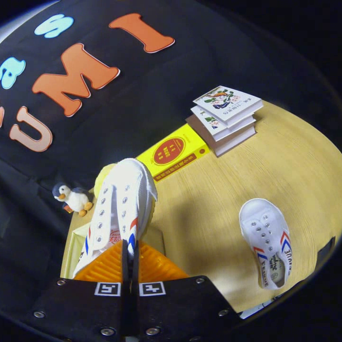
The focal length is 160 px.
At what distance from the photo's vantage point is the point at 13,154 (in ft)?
2.005

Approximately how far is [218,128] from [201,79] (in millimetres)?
365

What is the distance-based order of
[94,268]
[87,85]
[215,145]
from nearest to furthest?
[94,268]
[215,145]
[87,85]

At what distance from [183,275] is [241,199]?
0.300 meters

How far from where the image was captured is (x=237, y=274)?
214 mm

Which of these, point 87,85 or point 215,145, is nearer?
point 215,145

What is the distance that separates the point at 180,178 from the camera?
49.9 centimetres

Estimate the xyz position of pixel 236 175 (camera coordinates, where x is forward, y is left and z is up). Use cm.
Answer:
(39.1, -17.7, -1.2)

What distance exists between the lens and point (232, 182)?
38.6 cm

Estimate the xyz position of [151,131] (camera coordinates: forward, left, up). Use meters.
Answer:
(0.748, 0.088, 0.223)

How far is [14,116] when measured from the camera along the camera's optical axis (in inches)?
18.61

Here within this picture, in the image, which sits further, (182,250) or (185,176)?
(185,176)

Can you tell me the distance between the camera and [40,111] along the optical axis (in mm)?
519

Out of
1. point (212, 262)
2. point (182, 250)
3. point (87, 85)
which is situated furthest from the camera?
point (87, 85)

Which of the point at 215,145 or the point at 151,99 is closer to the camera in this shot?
the point at 215,145

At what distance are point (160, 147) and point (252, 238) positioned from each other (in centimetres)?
49.4

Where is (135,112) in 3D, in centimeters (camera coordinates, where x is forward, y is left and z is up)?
(66.7, 15.0, 31.3)

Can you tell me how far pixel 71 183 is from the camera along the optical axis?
88.8cm

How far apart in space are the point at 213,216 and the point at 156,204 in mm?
192

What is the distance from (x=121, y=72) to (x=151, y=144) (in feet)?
1.453

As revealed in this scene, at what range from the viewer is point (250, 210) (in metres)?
0.277

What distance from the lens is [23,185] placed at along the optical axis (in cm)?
70.8

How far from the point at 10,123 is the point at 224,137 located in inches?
41.88
